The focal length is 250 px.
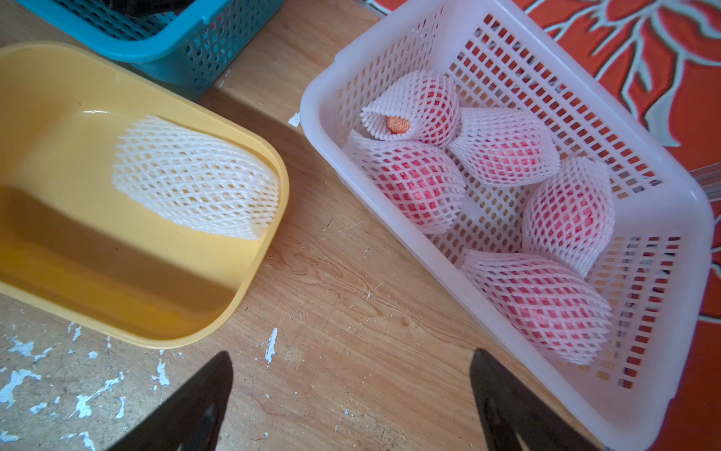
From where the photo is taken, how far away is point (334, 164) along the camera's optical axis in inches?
7.11

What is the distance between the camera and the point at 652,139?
257mm

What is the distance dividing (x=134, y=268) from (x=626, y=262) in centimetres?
49.2

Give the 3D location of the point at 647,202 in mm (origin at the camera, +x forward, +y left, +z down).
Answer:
(276, -323, -17)

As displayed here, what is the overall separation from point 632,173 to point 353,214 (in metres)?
0.307

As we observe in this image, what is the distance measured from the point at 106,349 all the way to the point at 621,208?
54.2cm

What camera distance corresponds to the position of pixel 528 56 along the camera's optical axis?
0.276m

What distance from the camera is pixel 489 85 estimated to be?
31.4cm

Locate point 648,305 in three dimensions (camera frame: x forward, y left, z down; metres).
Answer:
(0.228, -0.267, 0.072)

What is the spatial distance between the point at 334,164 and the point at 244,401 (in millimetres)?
209

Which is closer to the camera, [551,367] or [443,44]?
[551,367]

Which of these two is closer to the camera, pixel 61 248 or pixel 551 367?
pixel 551 367

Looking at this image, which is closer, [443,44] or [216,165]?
[216,165]

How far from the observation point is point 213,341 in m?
0.230

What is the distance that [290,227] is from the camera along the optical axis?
0.881ft

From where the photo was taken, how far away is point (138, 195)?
221 millimetres

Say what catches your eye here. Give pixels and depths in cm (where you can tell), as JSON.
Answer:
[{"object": "yellow tray", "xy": [50, 98]}, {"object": "white basket", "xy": [393, 31], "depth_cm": 23.1}]

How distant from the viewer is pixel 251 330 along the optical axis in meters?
0.238
